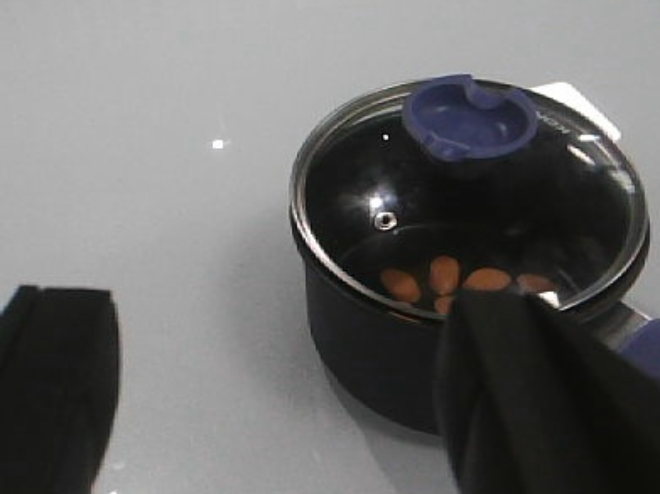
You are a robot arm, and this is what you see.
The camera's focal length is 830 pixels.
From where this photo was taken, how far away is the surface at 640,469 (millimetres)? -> About 84 millimetres.
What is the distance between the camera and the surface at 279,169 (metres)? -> About 0.588 metres.
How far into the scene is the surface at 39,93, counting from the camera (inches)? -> About 26.6 inches.
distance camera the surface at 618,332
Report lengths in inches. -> About 14.9 inches.
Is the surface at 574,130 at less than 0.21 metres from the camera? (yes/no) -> No.
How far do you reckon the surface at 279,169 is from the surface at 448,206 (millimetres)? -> About 139 millimetres.
